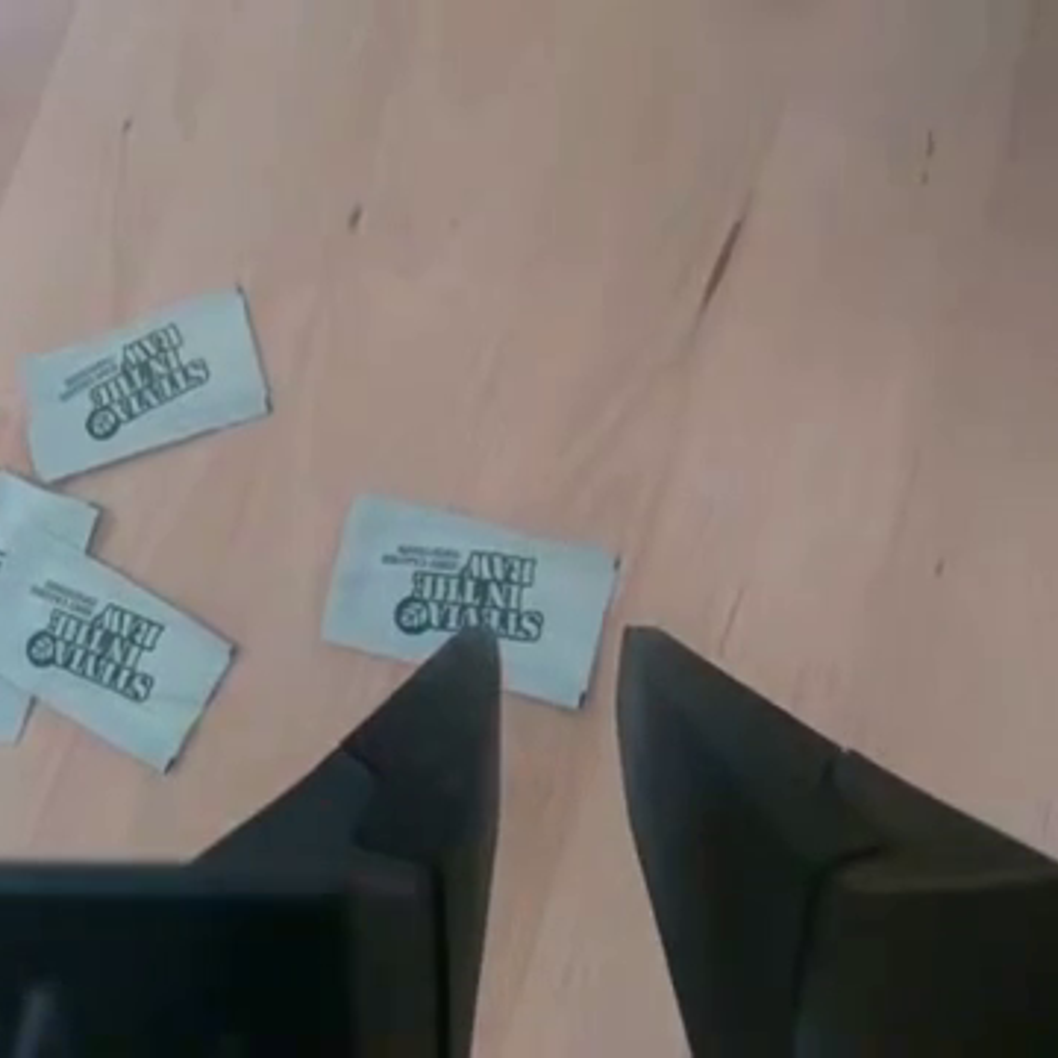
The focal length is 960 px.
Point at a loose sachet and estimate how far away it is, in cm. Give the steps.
Pixel: (468, 598)
Edges: (332, 565), (600, 632)
Size in the image = sqrt((600 - 332)**2 + (632 - 565)**2) = 276 px
True size ~ 6.3 cm
Distance from the camera = focal length * true size / size in the image = 960 * 6.3 / 276 = 21.9 cm
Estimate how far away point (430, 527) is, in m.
0.220
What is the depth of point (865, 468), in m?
0.207
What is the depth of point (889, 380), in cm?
20.9
